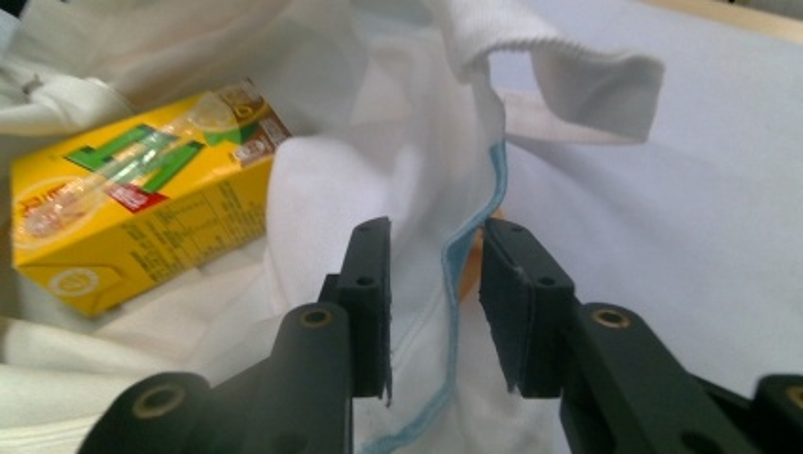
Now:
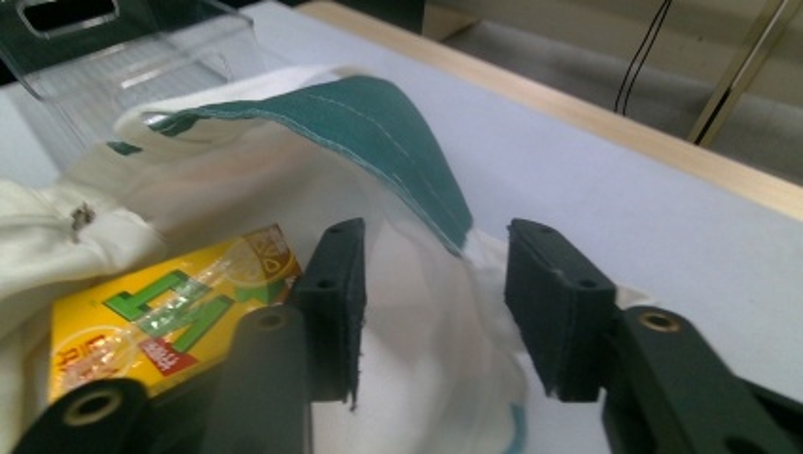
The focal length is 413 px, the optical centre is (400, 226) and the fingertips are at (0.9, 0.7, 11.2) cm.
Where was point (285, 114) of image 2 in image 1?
out of view
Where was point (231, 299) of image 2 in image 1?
[202, 144]
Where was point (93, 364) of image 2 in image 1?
[56, 206]
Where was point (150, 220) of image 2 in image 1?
[109, 80]
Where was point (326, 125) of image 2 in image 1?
out of view
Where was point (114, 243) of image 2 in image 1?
[72, 102]
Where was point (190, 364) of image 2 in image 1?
[160, 200]
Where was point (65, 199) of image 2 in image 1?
[14, 75]
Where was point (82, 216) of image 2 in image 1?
[34, 83]
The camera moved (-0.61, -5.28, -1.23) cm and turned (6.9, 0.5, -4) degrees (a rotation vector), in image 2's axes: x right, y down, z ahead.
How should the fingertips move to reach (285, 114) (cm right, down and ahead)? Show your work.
In image 1: out of view, so can't triangulate
Depth by eye ≈ 14.0 cm
Right of the camera = (x - centre x) · depth / focal length = (285 - 400) · 14.0 / 413 = -3.9 cm
Down from the camera = (y - centre y) · depth / focal length = (114 - 226) · 14.0 / 413 = -3.8 cm
Offset = (right, down, depth) - fingertips = (-3.9, -3.8, 14.0) - (0.9, 0.7, 11.2) = (-4.8, -4.5, 2.8) cm
Between the fingers? no
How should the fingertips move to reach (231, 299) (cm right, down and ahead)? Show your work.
In image 1: (202, 144)
Lens distortion: small
Corrected for the turn = (202, 144) rotated by (-6.9, -0.5, 4) degrees = (206, 181)
Disparity in y = 181 - 299 = -118 px
Pixels from centre = 181 - 226 = -45 px
Depth = (focal length · move down - pixels from centre · move ahead) / disparity = (413 · (-5.28) - (-45) · (-1.23)) / (-118) = (-2180.64 - 55.35) / (-118) = -2235.99 / (-118) = 18.9 cm
Right of the camera = (x - centre x) · depth / focal length = (231 - 400) · 18.9 / 413 = -7.7 cm
Down from the camera = (y - centre y) · depth / focal length = (299 - 226) · 18.9 / 413 = 3.3 cm
Offset = (right, down, depth) - fingertips = (-7.7, 3.3, 18.9) - (0.9, 0.7, 11.2) = (-8.6, 2.6, 7.7) cm
Between the fingers? no
